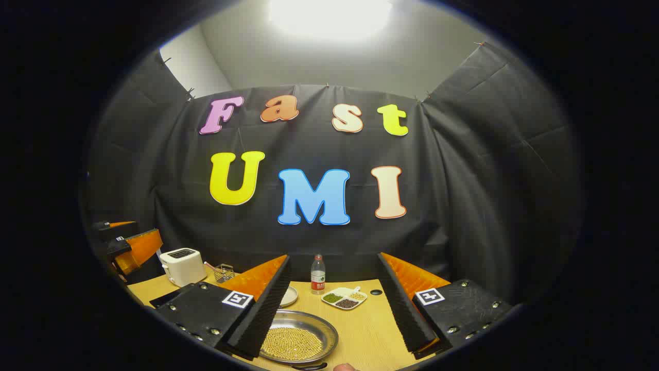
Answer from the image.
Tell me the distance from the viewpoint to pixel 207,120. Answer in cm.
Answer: 80 centimetres
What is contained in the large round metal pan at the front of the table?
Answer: Small yellowish grains or beans
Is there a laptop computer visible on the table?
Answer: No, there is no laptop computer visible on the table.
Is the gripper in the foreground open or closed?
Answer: It is open.
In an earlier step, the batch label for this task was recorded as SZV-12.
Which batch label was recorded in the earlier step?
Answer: The batch label recorded was SZV-12.
